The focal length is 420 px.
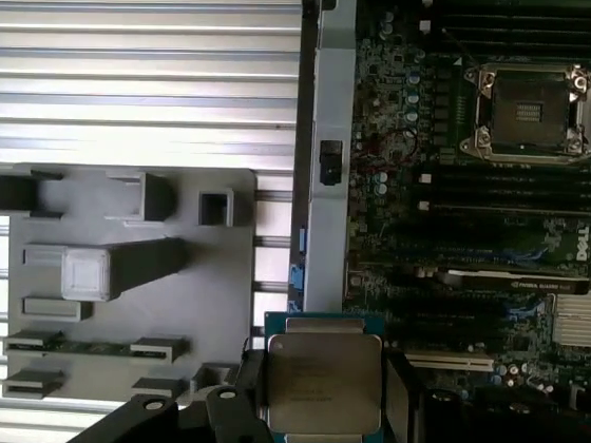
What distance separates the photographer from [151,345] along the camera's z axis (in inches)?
13.30

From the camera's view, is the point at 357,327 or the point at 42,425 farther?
the point at 42,425

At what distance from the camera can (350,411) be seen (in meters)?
0.15

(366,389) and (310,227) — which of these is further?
(310,227)

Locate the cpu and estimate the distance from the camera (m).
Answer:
(323, 389), 0.154 m

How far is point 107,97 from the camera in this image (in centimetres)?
36.7

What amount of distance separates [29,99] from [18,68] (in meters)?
0.03

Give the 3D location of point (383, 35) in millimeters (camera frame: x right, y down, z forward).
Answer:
(70, -147, 335)

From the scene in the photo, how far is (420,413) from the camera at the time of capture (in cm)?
10.5

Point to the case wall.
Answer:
(318, 170)

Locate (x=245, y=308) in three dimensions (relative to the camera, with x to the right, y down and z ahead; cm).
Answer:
(-4.3, 7.5, 35.6)

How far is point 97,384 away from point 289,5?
0.37 metres

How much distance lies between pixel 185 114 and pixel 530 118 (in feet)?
0.92

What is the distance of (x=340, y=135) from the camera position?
0.19 metres

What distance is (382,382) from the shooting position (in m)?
0.16

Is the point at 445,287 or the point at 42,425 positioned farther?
the point at 42,425

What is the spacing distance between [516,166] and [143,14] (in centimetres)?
33.7

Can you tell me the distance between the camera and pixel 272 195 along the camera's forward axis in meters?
0.36

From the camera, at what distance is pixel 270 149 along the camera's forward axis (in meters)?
0.36
